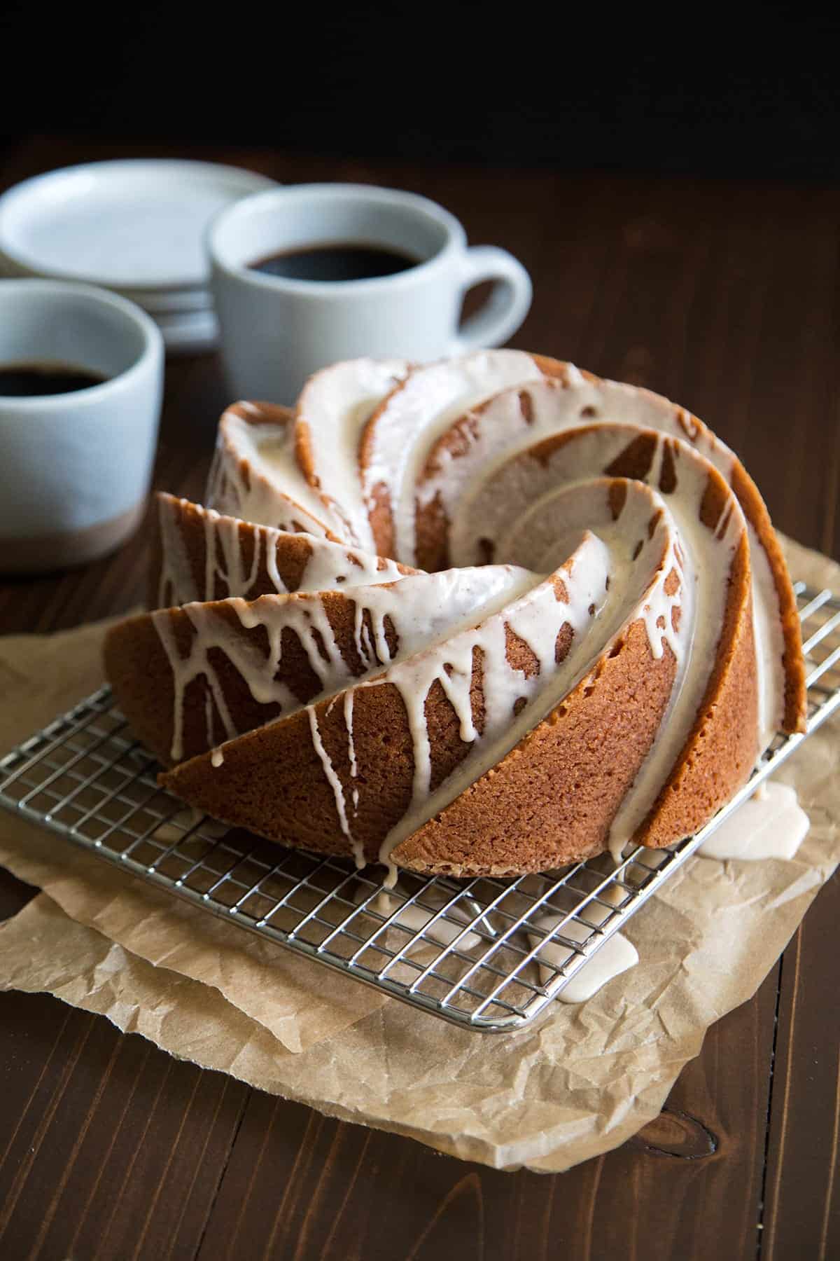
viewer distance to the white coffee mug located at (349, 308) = 82.1 centimeters
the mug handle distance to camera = 88.9 centimeters
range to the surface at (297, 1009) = 63.3 centimeters
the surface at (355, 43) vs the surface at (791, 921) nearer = the surface at (791, 921)
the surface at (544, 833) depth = 64.4 centimeters
